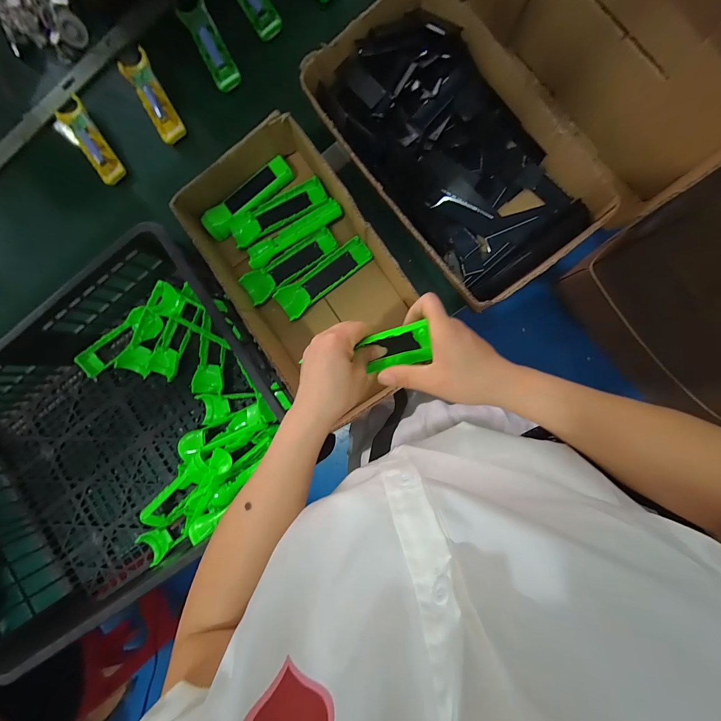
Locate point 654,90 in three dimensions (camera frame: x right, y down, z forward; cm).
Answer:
(35.0, -32.1, 39.4)

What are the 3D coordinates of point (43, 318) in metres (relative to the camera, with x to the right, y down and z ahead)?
(-0.462, -0.061, 0.483)

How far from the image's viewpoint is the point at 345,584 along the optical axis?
201mm

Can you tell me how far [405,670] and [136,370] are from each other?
0.599 metres

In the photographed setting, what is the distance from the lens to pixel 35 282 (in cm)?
95.3

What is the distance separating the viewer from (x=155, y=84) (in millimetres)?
598

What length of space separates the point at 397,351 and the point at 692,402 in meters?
0.976

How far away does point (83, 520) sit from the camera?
1.998 ft

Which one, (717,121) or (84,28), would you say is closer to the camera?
(717,121)

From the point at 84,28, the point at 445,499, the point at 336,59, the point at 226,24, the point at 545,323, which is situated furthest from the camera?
the point at 545,323

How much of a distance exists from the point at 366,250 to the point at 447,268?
0.468 ft

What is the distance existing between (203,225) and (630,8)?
0.614m

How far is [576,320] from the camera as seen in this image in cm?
109.6

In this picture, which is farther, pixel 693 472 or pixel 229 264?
pixel 229 264

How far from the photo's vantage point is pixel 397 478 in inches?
9.50

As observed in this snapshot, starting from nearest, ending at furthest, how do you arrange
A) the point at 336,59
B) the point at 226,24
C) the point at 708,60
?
the point at 708,60 → the point at 336,59 → the point at 226,24

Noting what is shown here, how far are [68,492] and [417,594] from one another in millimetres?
735

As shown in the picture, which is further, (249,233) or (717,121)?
(249,233)

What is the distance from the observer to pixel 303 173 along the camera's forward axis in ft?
1.812

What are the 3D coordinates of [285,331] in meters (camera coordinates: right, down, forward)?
(-0.121, -0.047, 0.539)

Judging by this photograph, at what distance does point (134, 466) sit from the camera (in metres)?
0.596

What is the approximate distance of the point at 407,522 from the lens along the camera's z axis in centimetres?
21.3

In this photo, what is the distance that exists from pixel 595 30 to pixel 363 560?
0.646 metres
